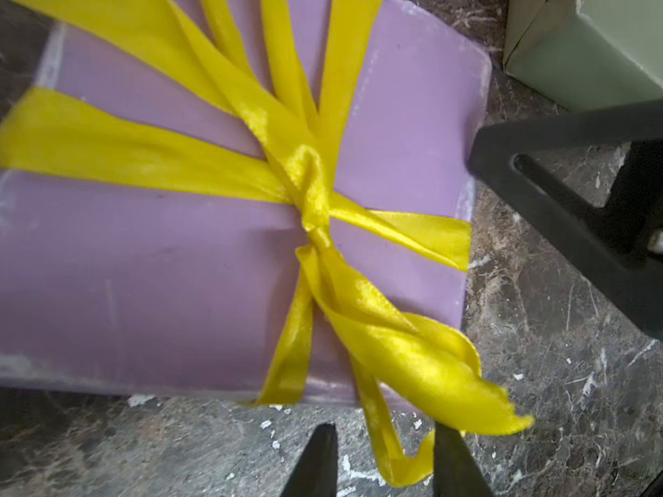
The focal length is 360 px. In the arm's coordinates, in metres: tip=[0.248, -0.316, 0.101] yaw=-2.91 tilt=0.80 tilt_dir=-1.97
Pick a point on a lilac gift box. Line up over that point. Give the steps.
Lilac gift box: pixel (102, 288)
Spot straight below the gripper: (364, 432)
Error right in the image ≈ -0.064 m
Error up in the image ≈ 0.038 m
Image right, in the arm's axes = (cos(yaw), sin(yaw)) = (cos(-2.91), sin(-2.91)) = (-0.973, -0.230)
Image up, in the arm's axes = (-sin(yaw), cos(yaw)) = (0.230, -0.973)
Move = error right * image right + error up * image up = -0.064 * (-0.973, -0.230) + 0.038 * (0.230, -0.973) = (0.071, -0.022) m
Goal = tip + move = (0.248, -0.316) + (0.071, -0.022) = (0.319, -0.338) m
Length of the move = sqrt(0.071^2 + (-0.022)^2) = 0.074 m
Already lined up (within 0.02 m)? 0.074 >= 0.02, so no
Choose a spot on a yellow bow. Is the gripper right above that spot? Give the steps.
Yellow bow: pixel (55, 135)
Spot straight below the gripper: (364, 432)
Error right in the image ≈ -0.074 m
Error up in the image ≈ 0.068 m
Image right, in the arm's axes = (cos(yaw), sin(yaw)) = (cos(-2.91), sin(-2.91)) = (-0.973, -0.230)
Image up, in the arm's axes = (-sin(yaw), cos(yaw)) = (0.230, -0.973)
Move = error right * image right + error up * image up = -0.074 * (-0.973, -0.230) + 0.068 * (0.230, -0.973) = (0.088, -0.049) m
Goal = tip + move = (0.248, -0.316) + (0.088, -0.049) = (0.336, -0.365) m
Length of the move = sqrt(0.088^2 + (-0.049)^2) = 0.101 m
Lined up (within 0.02 m)? 0.101 >= 0.02, so no
